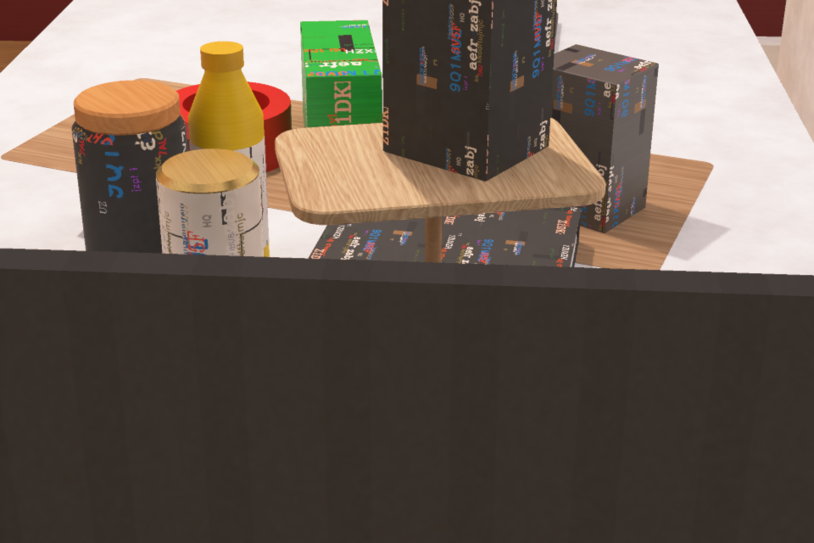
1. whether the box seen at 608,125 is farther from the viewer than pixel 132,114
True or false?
True.
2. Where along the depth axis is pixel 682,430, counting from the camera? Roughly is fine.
Roughly 613 millimeters.
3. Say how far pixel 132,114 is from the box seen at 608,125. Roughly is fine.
The distance is about 359 millimeters.
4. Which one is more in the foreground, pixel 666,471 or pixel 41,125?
It looks like pixel 666,471 is nearer.
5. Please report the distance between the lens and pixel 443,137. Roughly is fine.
Depth: 765 millimeters.
